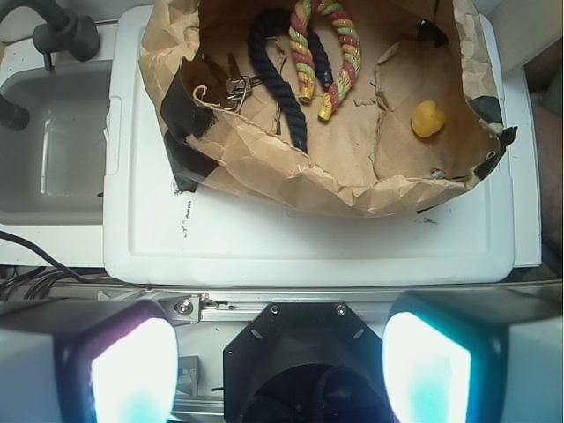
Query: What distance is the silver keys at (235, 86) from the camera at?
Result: 28.3 cm
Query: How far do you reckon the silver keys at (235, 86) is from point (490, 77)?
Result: 21.0 cm
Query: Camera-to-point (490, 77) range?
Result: 17.6 cm
